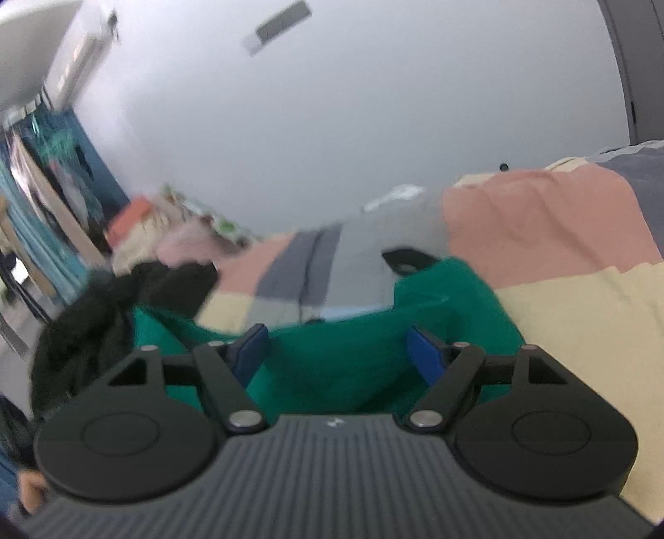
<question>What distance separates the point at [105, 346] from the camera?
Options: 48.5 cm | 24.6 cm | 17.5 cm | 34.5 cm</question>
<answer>48.5 cm</answer>
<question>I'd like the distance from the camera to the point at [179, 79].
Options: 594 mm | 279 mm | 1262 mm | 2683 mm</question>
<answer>1262 mm</answer>
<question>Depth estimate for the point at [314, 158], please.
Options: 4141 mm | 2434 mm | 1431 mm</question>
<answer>1431 mm</answer>
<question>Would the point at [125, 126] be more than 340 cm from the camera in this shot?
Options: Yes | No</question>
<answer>No</answer>
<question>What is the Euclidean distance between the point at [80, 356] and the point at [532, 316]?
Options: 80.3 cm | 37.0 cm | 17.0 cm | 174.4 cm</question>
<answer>80.3 cm</answer>
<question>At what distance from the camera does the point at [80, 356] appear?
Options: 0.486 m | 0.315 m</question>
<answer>0.486 m</answer>
